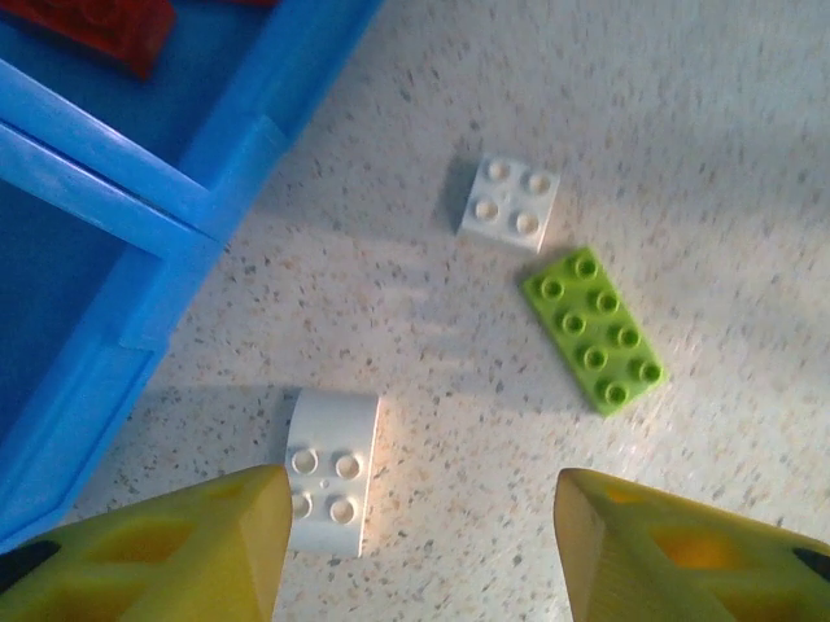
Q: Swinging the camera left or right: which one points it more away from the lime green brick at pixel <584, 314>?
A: left
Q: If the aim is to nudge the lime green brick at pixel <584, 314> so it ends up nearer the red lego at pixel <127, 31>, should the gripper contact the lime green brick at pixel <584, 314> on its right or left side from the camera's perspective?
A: right
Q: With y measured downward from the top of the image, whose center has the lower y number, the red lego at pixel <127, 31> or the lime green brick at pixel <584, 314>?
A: the red lego
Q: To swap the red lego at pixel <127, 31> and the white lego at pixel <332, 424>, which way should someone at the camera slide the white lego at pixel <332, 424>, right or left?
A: left
